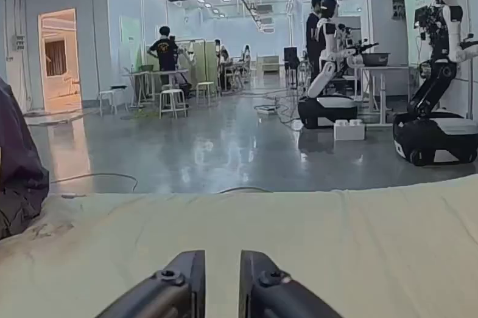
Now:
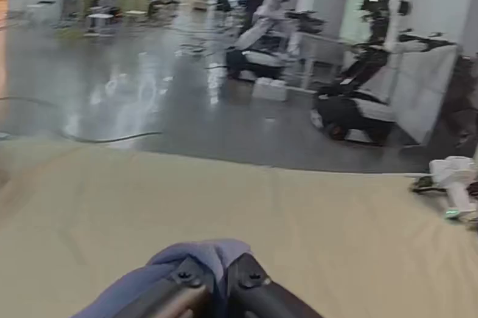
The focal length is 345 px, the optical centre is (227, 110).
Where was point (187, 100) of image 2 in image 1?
[272, 156]
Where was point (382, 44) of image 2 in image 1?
[446, 56]
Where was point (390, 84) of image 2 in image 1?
[467, 97]
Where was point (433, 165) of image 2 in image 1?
out of view
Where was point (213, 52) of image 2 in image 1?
[288, 107]
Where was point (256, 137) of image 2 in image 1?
[339, 178]
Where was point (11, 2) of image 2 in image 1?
[86, 92]
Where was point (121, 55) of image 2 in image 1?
[200, 125]
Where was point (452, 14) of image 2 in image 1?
out of view
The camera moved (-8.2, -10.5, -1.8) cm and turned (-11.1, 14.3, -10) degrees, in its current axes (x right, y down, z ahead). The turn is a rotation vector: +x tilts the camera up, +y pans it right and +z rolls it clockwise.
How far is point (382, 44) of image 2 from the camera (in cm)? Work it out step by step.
Same point in image 1: (446, 56)
Lens distortion: too large to triangulate
Estimated depth ≈ 259.0 cm
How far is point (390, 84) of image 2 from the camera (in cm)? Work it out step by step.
Same point in image 1: (467, 97)
Lens distortion: too large to triangulate
Estimated depth ≈ 354.5 cm
